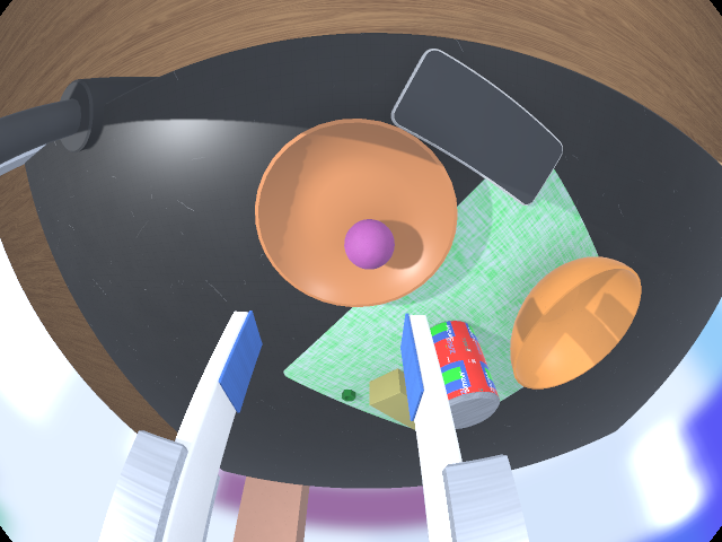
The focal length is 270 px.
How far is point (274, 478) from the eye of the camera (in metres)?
0.744

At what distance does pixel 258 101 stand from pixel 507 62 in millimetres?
215

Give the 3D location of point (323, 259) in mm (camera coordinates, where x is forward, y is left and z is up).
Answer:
(262, 36, 11)

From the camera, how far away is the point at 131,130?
0.622 feet

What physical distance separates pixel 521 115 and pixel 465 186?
0.086 metres

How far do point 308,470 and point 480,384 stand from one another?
0.688 meters

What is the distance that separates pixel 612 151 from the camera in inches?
7.52

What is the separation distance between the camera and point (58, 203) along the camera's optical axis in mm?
222

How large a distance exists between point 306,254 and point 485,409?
236 mm

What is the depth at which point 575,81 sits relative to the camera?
16.0 cm

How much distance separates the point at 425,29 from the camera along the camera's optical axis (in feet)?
2.401

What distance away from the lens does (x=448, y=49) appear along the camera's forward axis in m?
0.164

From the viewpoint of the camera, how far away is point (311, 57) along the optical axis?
0.171 metres

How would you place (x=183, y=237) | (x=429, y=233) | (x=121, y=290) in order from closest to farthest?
(x=429, y=233)
(x=183, y=237)
(x=121, y=290)

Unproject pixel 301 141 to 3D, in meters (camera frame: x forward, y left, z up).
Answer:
(0.185, 0.044, 0.096)

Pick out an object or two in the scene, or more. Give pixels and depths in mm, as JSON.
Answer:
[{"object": "phone", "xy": [477, 125], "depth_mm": 191}, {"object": "bowl", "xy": [346, 192], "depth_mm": 231}, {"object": "nut", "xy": [349, 395], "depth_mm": 384}, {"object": "can", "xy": [464, 373], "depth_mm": 243}, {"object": "ball", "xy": [369, 244], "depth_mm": 212}, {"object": "block", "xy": [390, 396], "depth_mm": 333}]

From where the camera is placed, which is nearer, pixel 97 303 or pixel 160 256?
pixel 160 256

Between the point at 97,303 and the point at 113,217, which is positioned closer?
the point at 113,217
